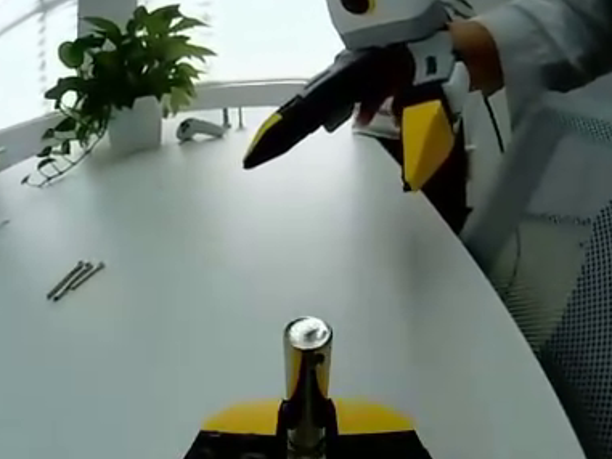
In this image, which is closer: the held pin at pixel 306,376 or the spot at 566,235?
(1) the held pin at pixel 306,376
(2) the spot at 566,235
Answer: (1) the held pin at pixel 306,376
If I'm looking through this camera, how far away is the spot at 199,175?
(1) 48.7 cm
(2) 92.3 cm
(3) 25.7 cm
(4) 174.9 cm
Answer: (1) 48.7 cm
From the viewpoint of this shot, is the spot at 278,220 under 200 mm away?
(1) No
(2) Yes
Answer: (1) No
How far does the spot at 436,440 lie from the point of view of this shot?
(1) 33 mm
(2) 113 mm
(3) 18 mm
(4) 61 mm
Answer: (2) 113 mm
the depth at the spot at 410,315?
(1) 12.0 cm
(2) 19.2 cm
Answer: (2) 19.2 cm
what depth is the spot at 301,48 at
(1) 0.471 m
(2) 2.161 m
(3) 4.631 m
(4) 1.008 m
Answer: (2) 2.161 m
